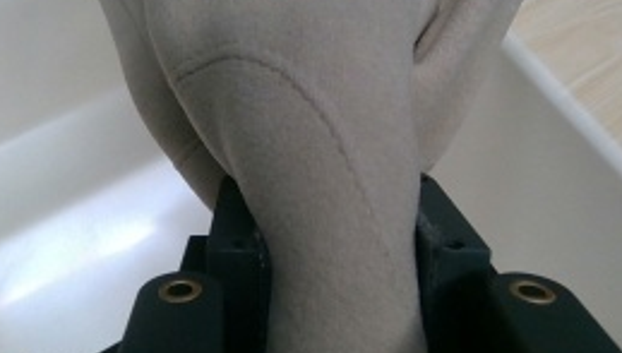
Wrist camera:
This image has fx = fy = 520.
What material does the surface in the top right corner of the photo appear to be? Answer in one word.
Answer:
Wood
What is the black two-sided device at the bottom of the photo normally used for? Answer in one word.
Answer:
Gripping
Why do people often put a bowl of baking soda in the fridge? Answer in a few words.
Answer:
To absorb bad smells
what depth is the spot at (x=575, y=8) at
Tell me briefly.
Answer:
Somewhere near 0.368 m.
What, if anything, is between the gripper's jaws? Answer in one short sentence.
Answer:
The gripper has a soft beige fabric item with a stitched seam between its jaws.
